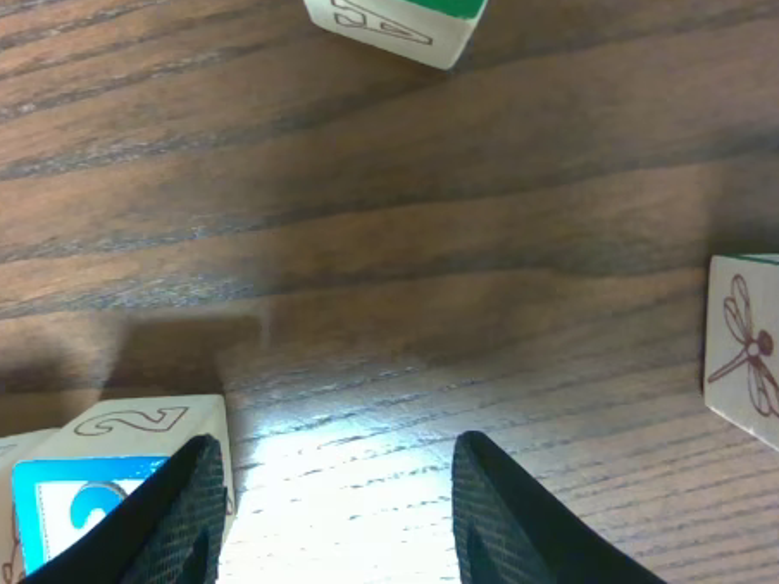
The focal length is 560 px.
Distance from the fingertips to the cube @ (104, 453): 3.8 cm.
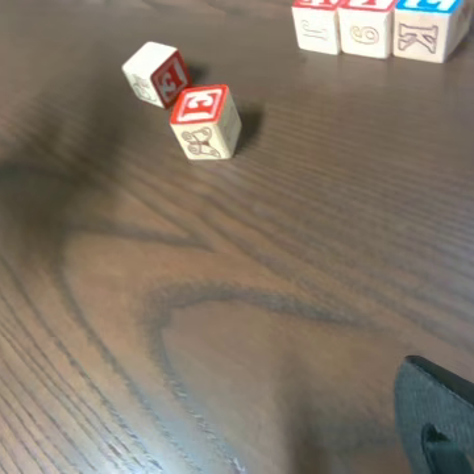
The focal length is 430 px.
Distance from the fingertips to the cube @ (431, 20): 23.1 cm.
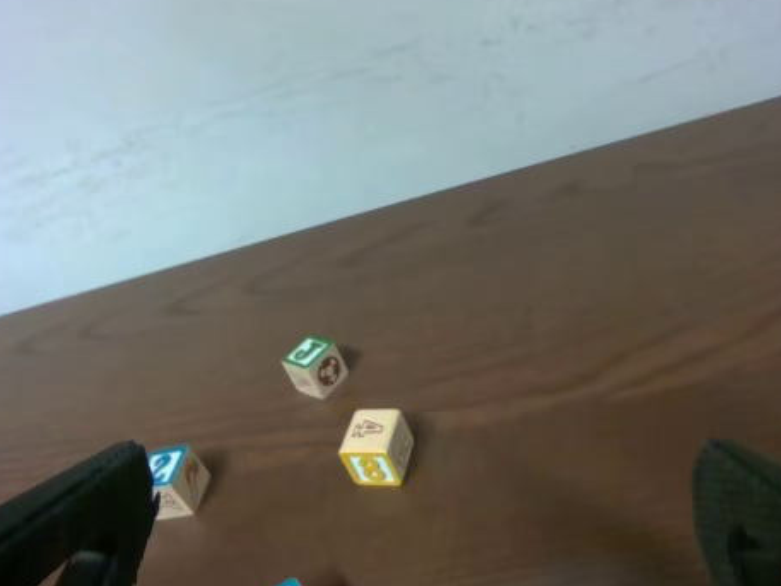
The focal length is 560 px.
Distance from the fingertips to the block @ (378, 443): 21.4 cm.
